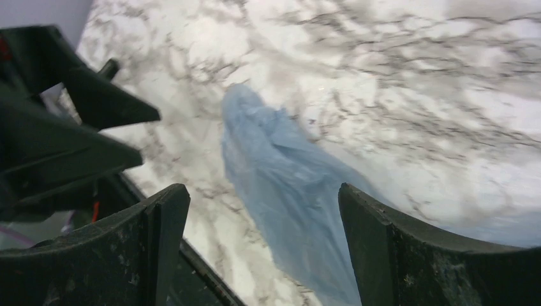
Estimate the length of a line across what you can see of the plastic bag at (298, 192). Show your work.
True size ≈ 10.6 cm
Endpoints: (262, 234), (330, 155)
Apparent size = sqrt((330 - 262)^2 + (234 - 155)^2) = 104 px
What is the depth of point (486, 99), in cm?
20.9
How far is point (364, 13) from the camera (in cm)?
26.0
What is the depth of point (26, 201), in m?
0.180
